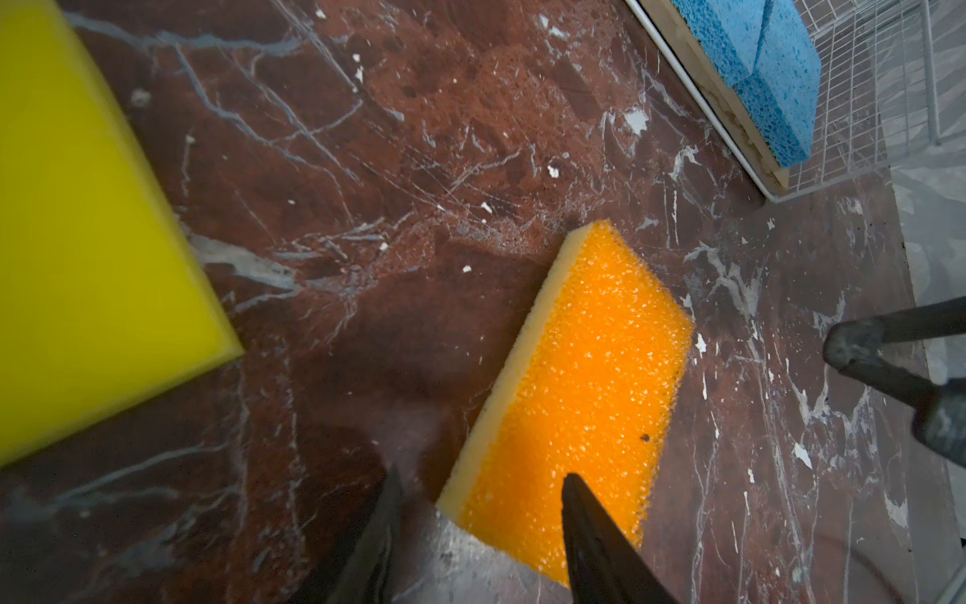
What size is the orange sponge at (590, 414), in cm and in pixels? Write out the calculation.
Real span ≈ 11.3 cm
Edge pixels: (519, 560), (657, 280)
Span in pixels = √((657 - 519)² + (560 - 280)²) = 312 px
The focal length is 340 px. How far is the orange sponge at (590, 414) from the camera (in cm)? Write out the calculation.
Distance from the camera = focal length × real span / span in pixels = 340 × 11.3 / 312 = 12.3 cm
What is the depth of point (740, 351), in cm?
21.4
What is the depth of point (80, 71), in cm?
6.3
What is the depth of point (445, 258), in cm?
12.3
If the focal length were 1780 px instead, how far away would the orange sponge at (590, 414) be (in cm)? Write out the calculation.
Distance from the camera = focal length × real span / span in pixels = 1780 × 11.3 / 312 = 64.5 cm
